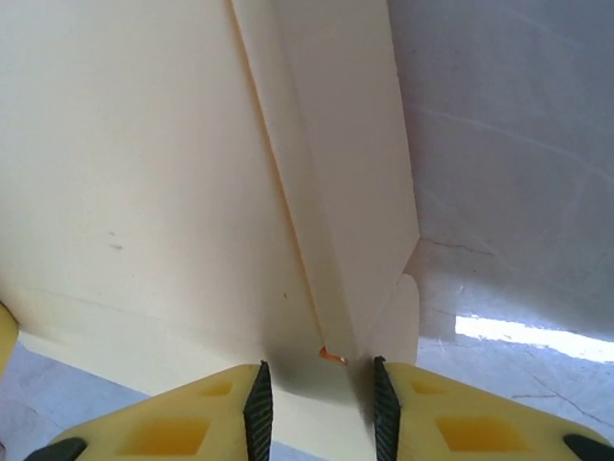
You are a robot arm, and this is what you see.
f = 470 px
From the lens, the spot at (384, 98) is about 90 mm away.
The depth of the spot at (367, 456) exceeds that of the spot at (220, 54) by 40 mm.
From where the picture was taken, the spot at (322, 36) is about 68 mm away.
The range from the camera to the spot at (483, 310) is 109 mm.
